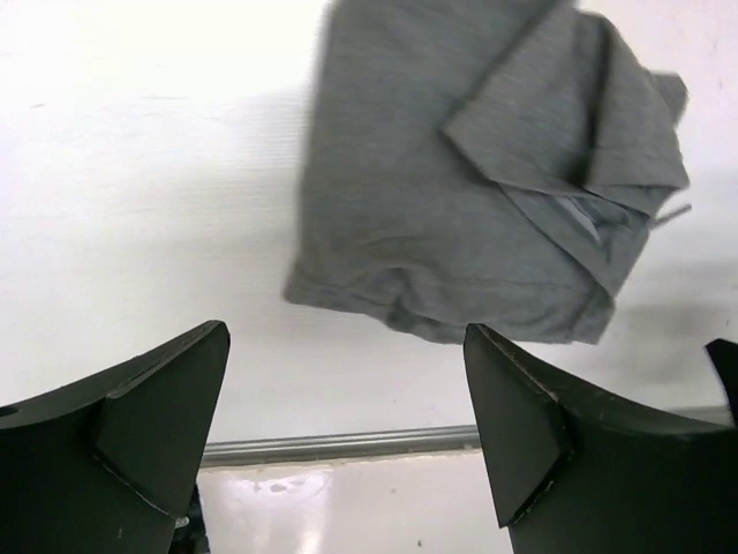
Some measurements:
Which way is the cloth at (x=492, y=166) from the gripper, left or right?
Right.
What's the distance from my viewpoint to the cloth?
258 millimeters.
